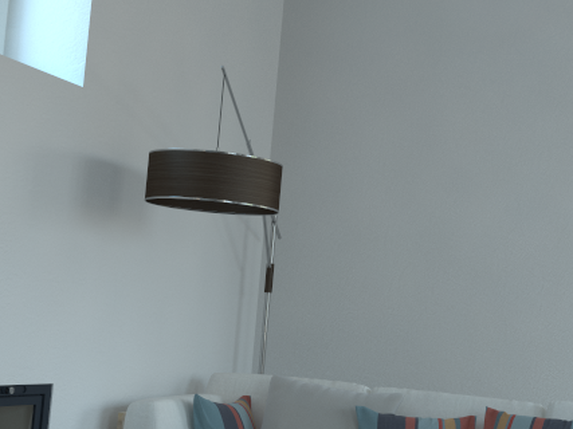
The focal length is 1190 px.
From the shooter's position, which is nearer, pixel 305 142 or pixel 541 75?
pixel 541 75

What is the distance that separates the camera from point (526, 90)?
5.62m

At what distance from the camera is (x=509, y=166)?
5.61 meters

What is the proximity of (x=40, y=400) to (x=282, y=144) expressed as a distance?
234cm

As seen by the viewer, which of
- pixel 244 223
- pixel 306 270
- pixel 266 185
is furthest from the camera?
pixel 306 270

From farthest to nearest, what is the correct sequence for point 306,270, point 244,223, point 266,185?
point 306,270 → point 244,223 → point 266,185

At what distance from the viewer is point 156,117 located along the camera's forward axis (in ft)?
15.4

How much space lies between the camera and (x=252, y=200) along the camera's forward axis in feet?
13.5

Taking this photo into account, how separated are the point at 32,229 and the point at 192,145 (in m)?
1.13

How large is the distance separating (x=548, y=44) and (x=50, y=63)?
2.46 metres

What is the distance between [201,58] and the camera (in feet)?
16.5

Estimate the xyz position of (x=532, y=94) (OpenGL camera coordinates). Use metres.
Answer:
(1.17, 0.58, -5.61)

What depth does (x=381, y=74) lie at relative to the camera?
592cm

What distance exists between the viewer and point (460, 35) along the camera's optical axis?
5.78 m

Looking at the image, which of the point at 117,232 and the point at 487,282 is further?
the point at 487,282

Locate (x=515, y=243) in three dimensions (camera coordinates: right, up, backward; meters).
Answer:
(1.08, -0.14, -5.55)

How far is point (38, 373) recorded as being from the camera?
407cm

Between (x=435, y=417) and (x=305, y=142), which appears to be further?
(x=305, y=142)

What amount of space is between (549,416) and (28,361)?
189cm

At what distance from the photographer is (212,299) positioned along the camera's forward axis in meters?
5.22

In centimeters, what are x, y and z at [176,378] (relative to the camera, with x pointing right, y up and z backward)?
(-45, -67, -495)

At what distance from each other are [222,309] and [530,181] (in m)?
1.57

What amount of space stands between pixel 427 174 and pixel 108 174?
1.89 metres
